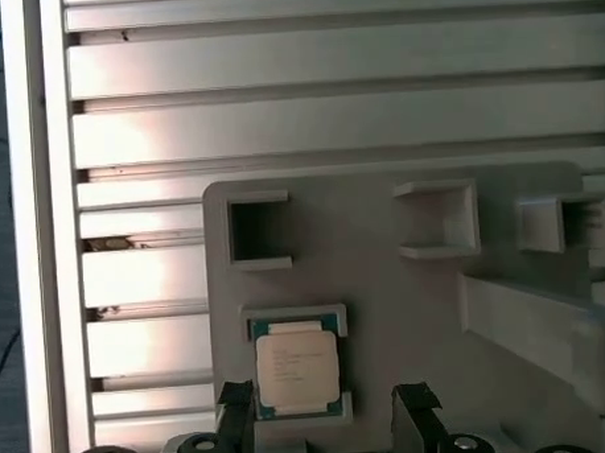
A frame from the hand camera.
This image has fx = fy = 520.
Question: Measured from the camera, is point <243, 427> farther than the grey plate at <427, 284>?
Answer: No.

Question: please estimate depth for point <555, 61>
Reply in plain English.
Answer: The estimated depth of point <555, 61> from the camera is 0.302 m.

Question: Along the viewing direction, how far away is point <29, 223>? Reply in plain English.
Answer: Relative to the camera, point <29, 223> sits at a depth of 0.292 m.

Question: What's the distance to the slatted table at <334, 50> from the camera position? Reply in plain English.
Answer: The camera is separated from the slatted table at <334, 50> by 0.297 m.

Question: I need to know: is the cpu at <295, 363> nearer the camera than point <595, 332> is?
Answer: No.

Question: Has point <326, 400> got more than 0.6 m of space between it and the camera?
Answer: No.

